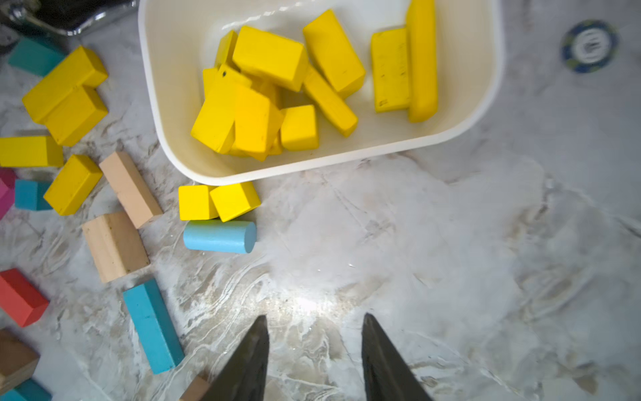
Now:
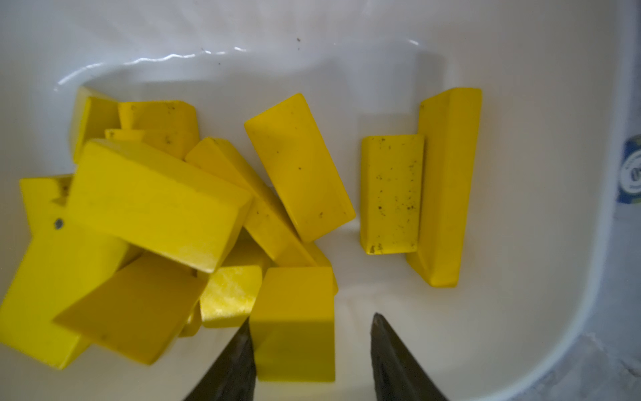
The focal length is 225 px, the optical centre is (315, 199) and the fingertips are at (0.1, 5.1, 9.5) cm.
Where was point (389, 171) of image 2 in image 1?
[387, 52]
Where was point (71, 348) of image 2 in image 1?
[226, 134]
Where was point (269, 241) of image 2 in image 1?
[317, 90]
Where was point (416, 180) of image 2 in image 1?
[404, 55]
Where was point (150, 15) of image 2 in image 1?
out of view
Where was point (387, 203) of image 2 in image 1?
[387, 72]
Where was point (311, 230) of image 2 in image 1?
[340, 82]
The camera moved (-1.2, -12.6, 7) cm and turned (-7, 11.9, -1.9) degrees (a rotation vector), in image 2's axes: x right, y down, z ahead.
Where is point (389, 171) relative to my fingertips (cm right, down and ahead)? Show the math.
In image 1: (387, 52)
Lens distortion: small, but non-square pixels can throw off triangulation
Depth by eye ≈ 11.7 cm
Right of the camera ≈ 3.9 cm
Down from the camera ≈ -1.3 cm
Offset = (right, down, depth) - fingertips = (3.9, -1.3, 11.7) - (0.1, 5.1, 9.5) = (3.8, -6.4, 2.2) cm
Would the fingertips close on that exact spot? no
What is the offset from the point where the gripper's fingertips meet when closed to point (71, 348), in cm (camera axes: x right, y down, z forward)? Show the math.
In image 1: (226, 134)
Lens distortion: small
With the camera's turn undone = (226, 134) rotated by (7, -11.9, 1.9) degrees = (163, 89)
Disparity in y = 89 - 348 = -259 px
Pixels from centre = 89 - 199 = -110 px
Depth = (focal length * move down - pixels from centre * move ahead) / disparity = (225 * (-12.6) - (-110) * 7) / (-259) = (-2835 - (-770)) / (-259) = -2065 / (-259) = 8.0 cm
Right of the camera ≈ -8.7 cm
Down from the camera ≈ 5.0 cm
Offset = (right, down, depth) - fingertips = (-8.7, 5.0, 8.0) - (0.1, 5.1, 9.5) = (-8.8, -0.1, -1.5) cm
Would the fingertips close on that exact spot? no
